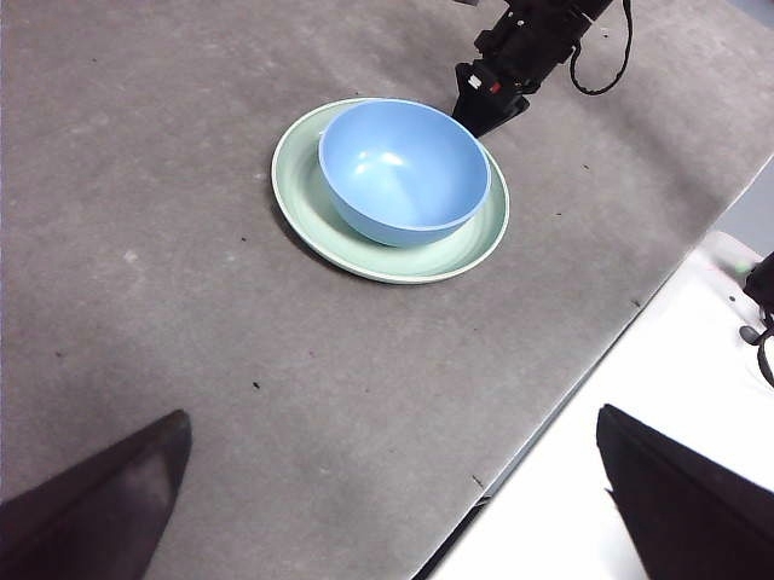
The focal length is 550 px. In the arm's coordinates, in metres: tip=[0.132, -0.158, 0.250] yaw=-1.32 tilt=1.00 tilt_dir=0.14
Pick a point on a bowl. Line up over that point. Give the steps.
Bowl: pixel (402, 169)
Going straight down, the gripper lands: below the picture
Gap right in the picture ≈ 0.040 m
Gap up in the picture ≈ 0.334 m
Picture right, in the arm's axes = (cos(yaw), sin(yaw)) = (cos(-1.32), sin(-1.32)) = (0.248, -0.969)
Picture up, in the arm's axes = (-sin(yaw), cos(yaw)) = (0.969, 0.248)
Move = gap right × picture right + gap up × picture up = 0.040 × (0.248, -0.969) + 0.334 × (0.969, 0.248) = (0.334, 0.044) m
New position = tip + move = (0.132, -0.158) + (0.334, 0.044) = (0.466, -0.114) m
Length of the move = √(0.334² + 0.044²) = 0.337 m
Lined up before moving (within 0.02 m)? 0.337 ≥ 0.02, so no
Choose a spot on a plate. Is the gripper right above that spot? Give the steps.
Plate: pixel (364, 248)
Going straight down, the gripper lands: below the picture
Gap right in the picture ≈ 0.010 m
Gap up in the picture ≈ 0.241 m
Picture right, in the arm's axes = (cos(yaw), sin(yaw)) = (cos(-1.32), sin(-1.32)) = (0.248, -0.969)
Picture up, in the arm's axes = (-sin(yaw), cos(yaw)) = (0.969, 0.248)
Move = gap right × picture right + gap up × picture up = 0.010 × (0.248, -0.969) + 0.241 × (0.969, 0.248) = (0.236, 0.050) m
New position = tip + move = (0.132, -0.158) + (0.236, 0.050) = (0.368, -0.108) m
Length of the move = √(0.236² + 0.050²) = 0.241 m
Lined up (within 0.02 m)? 0.241 ≥ 0.02, so no
